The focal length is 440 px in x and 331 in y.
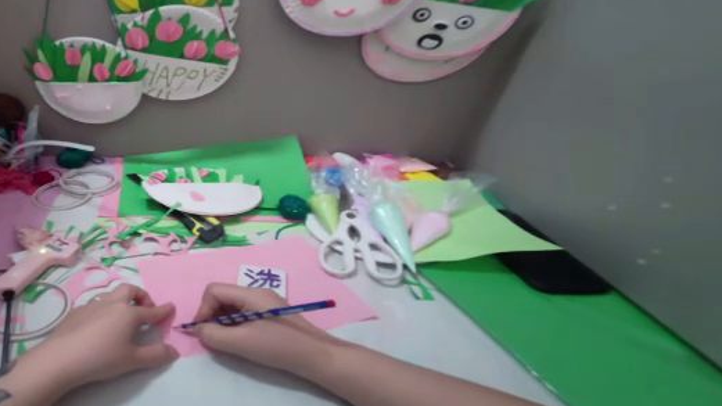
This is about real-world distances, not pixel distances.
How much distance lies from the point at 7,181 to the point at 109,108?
21.4 cm

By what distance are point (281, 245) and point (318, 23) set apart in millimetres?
383

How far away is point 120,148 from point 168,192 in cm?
20.7

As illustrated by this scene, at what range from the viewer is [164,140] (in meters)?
0.69

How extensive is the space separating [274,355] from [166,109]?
51.0 cm

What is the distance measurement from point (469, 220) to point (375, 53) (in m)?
0.33

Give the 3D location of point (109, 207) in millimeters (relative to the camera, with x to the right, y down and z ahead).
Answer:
(-322, 17, 533)

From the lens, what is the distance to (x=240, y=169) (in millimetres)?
689

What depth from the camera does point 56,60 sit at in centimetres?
49.7

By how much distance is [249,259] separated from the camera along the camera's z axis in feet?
1.70

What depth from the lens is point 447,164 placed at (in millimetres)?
861

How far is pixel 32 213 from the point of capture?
0.49 meters

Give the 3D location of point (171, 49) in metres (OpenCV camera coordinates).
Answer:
(-0.240, -0.284, 0.544)

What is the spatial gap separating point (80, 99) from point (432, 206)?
53.8 cm

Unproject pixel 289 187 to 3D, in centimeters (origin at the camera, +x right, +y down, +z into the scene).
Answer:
(-9.5, -2.8, 65.9)

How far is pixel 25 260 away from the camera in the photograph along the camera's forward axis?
1.268ft

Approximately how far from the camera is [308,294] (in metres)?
0.50

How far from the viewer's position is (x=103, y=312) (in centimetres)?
32.7
